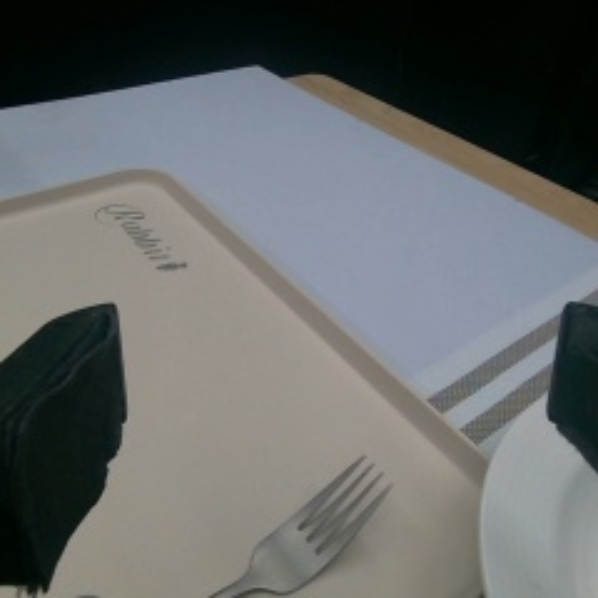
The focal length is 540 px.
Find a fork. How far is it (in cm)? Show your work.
Location: (295, 554)
Edge pixels: (286, 522), (323, 566)
Size in the image = sqrt((323 - 286)^2 + (566 - 522)^2) = 57 px
Physical size ≈ 2.2 cm
Depth = focal length * physical size / size in the image = 540 * 2.2 / 57 = 20.8 cm
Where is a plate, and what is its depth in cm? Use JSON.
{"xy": [561, 551], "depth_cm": 20.1}
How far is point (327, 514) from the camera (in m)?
0.228
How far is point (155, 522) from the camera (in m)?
0.223
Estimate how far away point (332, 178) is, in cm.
48.0
